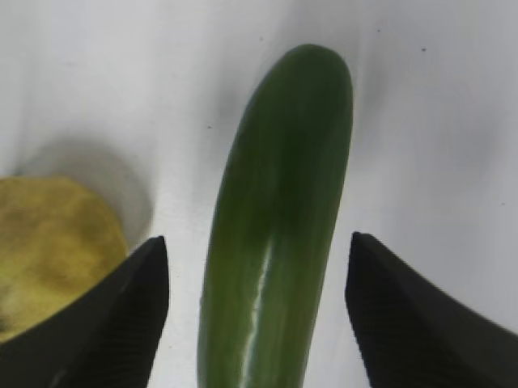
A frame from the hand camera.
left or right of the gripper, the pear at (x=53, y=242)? left
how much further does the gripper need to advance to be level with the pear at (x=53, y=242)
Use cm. ~1.1 cm
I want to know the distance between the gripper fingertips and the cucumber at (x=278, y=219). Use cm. ~1.9 cm
